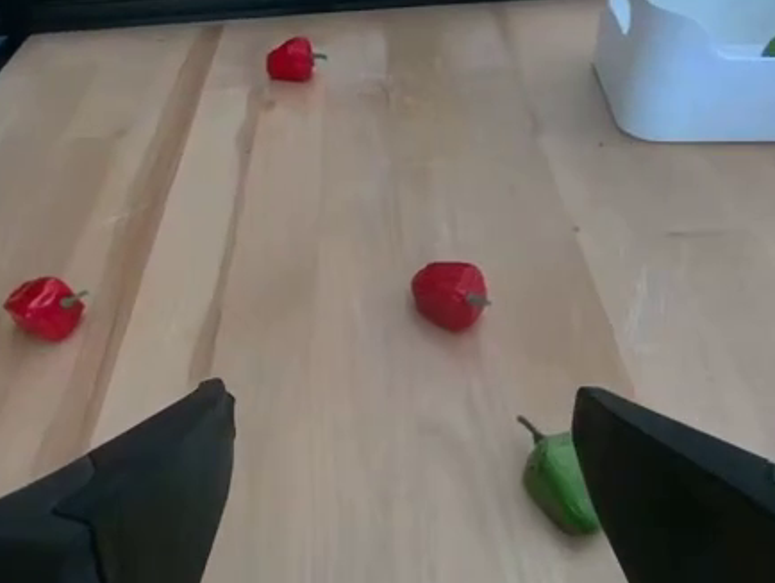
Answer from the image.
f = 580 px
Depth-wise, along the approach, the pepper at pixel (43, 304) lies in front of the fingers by 16 cm.
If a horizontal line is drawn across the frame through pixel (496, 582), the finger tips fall above it.
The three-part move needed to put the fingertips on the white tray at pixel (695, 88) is 18 cm to the right, 6 cm up and 26 cm forward.
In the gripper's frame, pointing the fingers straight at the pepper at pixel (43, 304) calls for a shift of 16 cm to the left and 4 cm down.
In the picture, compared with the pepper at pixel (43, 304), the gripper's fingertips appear lower.
